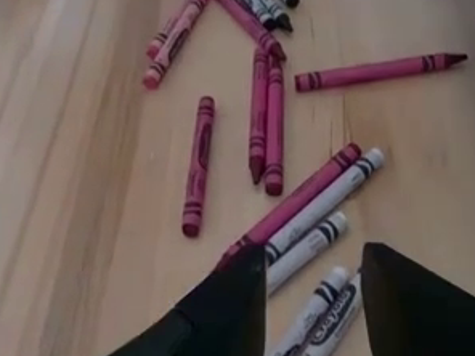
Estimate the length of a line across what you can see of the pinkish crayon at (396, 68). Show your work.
Actual span ≈ 9.1 cm
Edge pixels: (296, 84), (466, 58)
Span in the image = √((466 − 296)² + (84 − 58)²) = 172 px
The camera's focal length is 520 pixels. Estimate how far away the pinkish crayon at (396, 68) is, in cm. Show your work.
Distance from the camera = focal length × actual span / span in the image = 520 × 9.1 / 172 = 27.5 cm
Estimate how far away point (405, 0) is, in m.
0.315
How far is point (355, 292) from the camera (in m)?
0.207
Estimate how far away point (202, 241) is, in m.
0.236
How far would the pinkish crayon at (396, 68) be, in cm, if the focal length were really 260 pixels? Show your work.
Distance from the camera = focal length × actual span / span in the image = 260 × 9.1 / 172 = 13.8 cm
